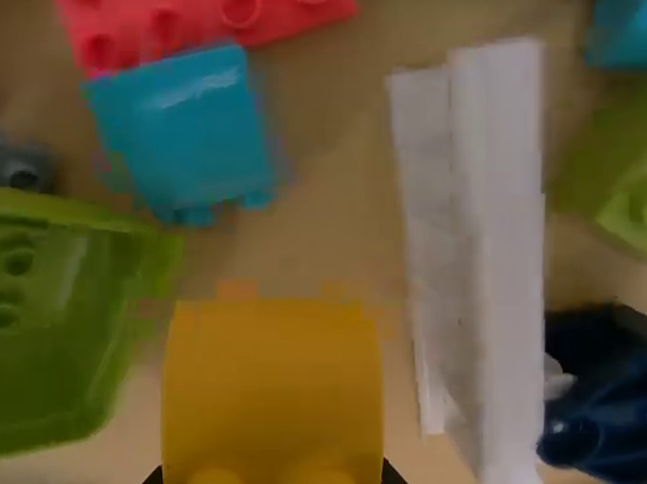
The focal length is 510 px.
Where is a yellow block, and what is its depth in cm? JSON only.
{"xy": [271, 391], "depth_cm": 7.5}
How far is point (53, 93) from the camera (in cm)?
12.9
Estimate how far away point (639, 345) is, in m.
0.111
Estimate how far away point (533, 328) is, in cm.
10.0
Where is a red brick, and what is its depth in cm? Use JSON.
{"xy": [199, 24], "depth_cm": 10.9}
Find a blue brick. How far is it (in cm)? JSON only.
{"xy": [182, 130], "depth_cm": 10.3}
